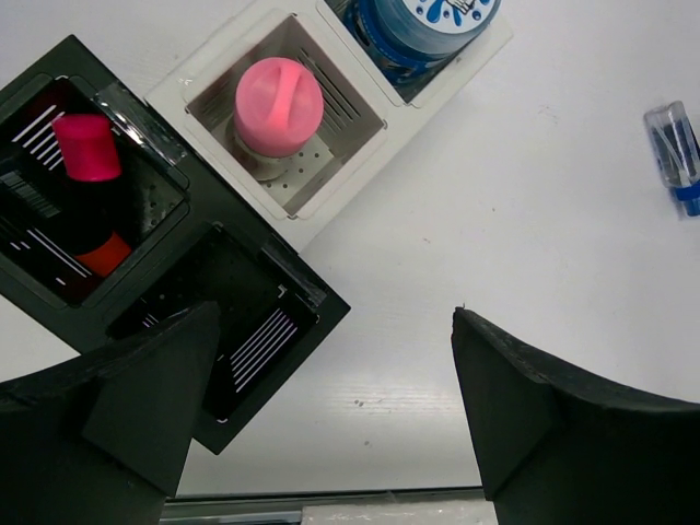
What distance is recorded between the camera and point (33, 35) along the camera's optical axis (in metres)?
0.289

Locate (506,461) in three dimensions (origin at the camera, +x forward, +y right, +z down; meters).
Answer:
(0.096, 0.035, 0.044)

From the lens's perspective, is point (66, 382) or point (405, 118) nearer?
point (66, 382)

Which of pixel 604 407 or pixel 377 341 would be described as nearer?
pixel 604 407

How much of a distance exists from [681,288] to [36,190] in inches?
24.51

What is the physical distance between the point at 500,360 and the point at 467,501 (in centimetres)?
40.4

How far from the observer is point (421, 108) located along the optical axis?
242 mm

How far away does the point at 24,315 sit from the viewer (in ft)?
0.994

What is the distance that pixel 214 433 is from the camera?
223 mm

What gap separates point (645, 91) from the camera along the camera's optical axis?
46.0cm

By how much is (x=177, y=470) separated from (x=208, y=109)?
175 mm

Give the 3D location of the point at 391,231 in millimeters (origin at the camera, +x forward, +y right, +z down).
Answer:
(383, 36, -31)

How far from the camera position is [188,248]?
0.210 meters

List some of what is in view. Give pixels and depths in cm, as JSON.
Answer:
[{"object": "black organizer", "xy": [257, 339], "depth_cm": 29.2}, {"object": "blue patterned tape roll", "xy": [421, 27], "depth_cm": 20.3}, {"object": "pink tube", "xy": [279, 104], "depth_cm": 19.3}, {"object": "white-grey organizer", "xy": [208, 82], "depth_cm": 20.7}]

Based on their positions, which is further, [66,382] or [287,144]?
[287,144]

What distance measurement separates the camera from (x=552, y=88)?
1.389 ft

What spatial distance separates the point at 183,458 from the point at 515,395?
0.092 metres

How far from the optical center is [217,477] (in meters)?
0.356
